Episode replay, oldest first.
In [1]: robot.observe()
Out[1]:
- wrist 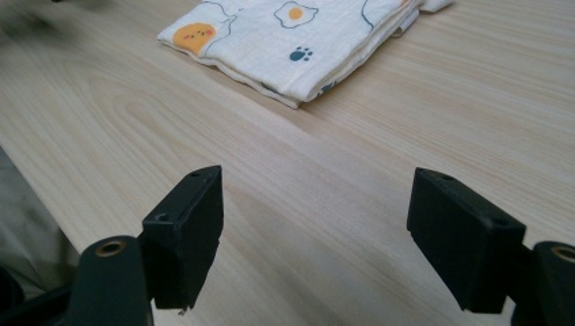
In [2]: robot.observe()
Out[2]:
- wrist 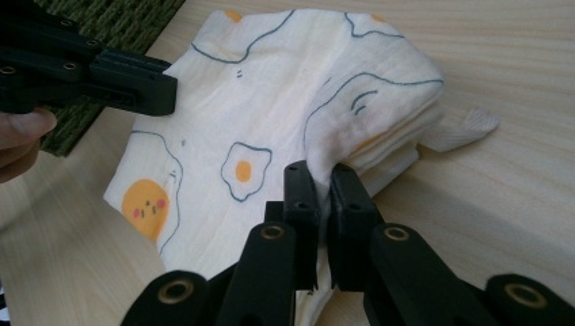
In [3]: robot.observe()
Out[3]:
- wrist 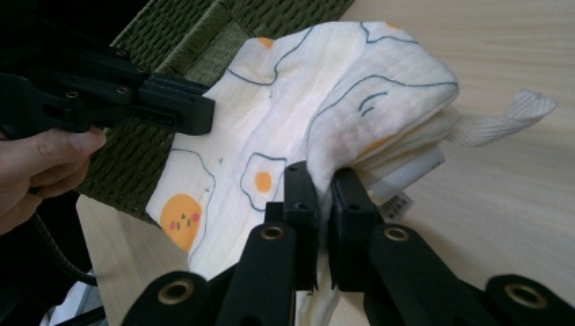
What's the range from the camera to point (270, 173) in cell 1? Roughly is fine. I'd estimate 151 mm.
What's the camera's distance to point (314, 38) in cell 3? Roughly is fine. It's 145 mm away.
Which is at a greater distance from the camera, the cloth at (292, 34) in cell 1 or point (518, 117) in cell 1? I think the cloth at (292, 34) in cell 1.
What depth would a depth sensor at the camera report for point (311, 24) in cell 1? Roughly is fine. That's 201 mm.
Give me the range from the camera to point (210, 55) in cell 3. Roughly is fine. I'd say 305 mm.
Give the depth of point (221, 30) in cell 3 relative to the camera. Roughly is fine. Point (221, 30) in cell 3 sits about 302 mm away.
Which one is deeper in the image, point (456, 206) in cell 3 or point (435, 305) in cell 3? That would be point (456, 206) in cell 3.
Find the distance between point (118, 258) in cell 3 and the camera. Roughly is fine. Somewhere near 372 mm.
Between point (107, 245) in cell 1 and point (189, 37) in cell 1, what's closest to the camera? The closer one is point (107, 245) in cell 1.
